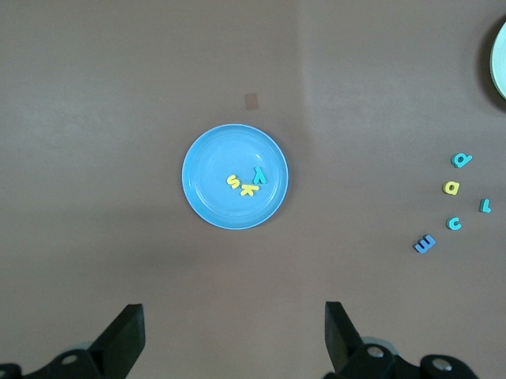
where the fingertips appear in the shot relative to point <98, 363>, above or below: above
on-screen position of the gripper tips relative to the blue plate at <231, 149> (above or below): below
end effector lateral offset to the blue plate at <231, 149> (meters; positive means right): -0.036
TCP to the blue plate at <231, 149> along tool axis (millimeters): 429
